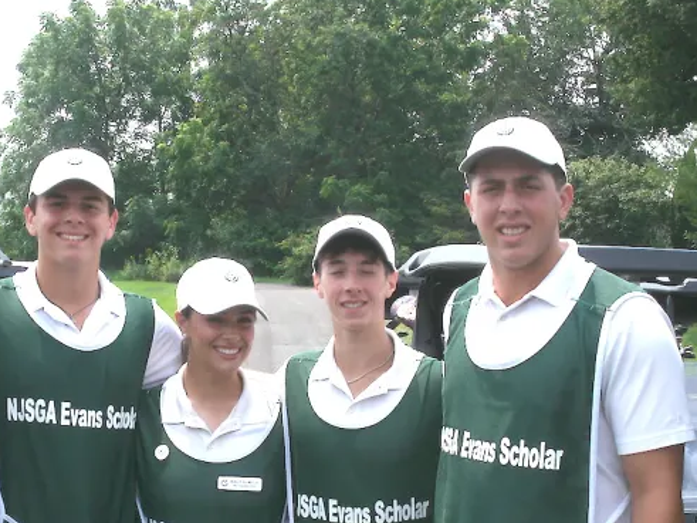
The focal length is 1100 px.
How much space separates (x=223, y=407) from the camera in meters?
3.28

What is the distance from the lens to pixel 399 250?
33372mm

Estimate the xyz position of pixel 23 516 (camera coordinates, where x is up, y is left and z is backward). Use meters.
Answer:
(-0.76, 0.97, -3.21)

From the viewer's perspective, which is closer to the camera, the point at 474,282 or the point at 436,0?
the point at 474,282

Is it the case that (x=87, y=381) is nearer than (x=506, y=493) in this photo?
No

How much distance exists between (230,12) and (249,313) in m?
42.1

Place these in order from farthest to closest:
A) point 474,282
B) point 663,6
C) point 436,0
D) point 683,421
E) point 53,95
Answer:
point 53,95 > point 436,0 > point 663,6 > point 474,282 > point 683,421

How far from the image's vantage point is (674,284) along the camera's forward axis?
6.26 metres

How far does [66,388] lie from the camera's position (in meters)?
3.23

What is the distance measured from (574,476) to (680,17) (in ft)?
59.2

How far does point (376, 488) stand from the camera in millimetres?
3051

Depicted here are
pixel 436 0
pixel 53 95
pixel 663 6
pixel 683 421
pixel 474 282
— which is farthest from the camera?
pixel 53 95

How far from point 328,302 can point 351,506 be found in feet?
2.05

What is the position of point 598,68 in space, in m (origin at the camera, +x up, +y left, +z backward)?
(7.50, -9.72, -43.87)

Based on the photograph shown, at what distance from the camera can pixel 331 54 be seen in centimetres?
3735

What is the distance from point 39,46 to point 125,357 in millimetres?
52891

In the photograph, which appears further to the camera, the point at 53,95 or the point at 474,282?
the point at 53,95

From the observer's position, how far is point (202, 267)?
3.39 m

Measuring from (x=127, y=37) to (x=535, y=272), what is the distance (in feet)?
170

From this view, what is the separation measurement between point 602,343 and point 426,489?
2.45 feet

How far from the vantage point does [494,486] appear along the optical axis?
105 inches

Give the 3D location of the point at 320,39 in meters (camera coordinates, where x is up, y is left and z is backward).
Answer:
(7.53, 0.98, -37.50)

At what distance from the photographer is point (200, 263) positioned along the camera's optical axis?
3559 mm
